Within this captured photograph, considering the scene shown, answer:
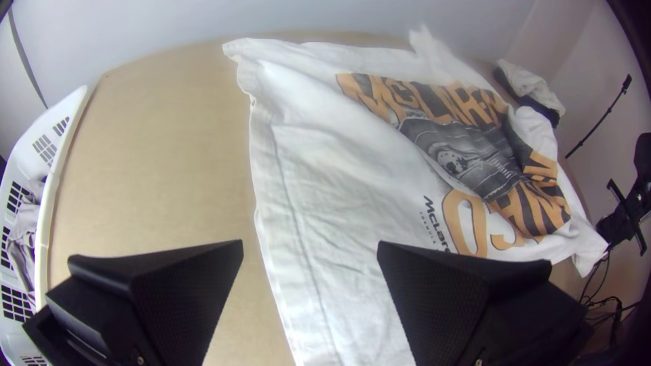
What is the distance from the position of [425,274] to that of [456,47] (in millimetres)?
935

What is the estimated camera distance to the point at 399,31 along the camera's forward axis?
0.553 m

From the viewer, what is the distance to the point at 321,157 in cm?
24.2

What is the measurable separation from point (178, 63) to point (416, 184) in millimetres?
413

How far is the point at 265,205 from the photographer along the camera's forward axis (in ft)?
0.696

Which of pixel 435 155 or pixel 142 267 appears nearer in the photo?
pixel 142 267

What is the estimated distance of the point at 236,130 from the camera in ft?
0.832

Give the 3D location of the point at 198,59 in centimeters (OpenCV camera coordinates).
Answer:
(-19.1, -22.2, 32.7)

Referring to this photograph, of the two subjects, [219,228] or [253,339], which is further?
[219,228]

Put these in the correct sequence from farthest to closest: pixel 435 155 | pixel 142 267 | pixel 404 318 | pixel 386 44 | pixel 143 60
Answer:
pixel 386 44
pixel 143 60
pixel 435 155
pixel 404 318
pixel 142 267

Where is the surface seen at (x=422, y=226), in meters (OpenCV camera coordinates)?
(0.118, 0.040, 0.221)

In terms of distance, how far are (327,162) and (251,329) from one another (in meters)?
0.175

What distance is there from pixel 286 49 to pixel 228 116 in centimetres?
16.4

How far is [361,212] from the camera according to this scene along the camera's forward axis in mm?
221

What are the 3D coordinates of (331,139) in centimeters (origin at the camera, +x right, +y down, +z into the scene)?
(2.5, -5.2, 24.7)

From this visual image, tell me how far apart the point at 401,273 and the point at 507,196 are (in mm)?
296

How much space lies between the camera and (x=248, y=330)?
0.518ft

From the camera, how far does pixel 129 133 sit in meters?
0.237

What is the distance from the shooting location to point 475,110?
0.333 metres

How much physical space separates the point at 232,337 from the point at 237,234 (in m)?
0.091

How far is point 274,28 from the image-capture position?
480mm

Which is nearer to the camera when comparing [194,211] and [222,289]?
[222,289]

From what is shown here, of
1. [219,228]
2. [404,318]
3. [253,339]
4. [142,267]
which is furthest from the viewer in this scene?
[219,228]
